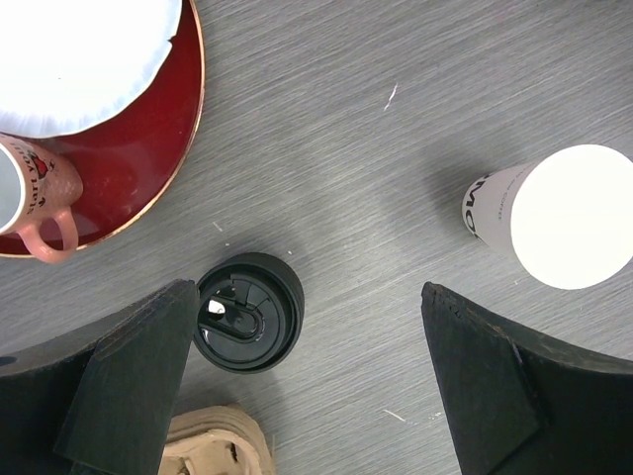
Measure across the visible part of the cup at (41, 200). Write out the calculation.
True size ≈ 7.8 cm
Edges: (41, 148), (41, 259)
Size in pixels = 259 - 148 = 111 px
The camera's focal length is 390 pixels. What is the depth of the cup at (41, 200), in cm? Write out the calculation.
Depth = focal length · true size / size in pixels = 390 · 7.8 / 111 = 27.4 cm
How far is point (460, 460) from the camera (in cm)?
11.3
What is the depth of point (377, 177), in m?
0.340
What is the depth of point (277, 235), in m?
0.344
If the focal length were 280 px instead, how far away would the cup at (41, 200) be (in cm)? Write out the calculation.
Depth = focal length · true size / size in pixels = 280 · 7.8 / 111 = 19.7 cm
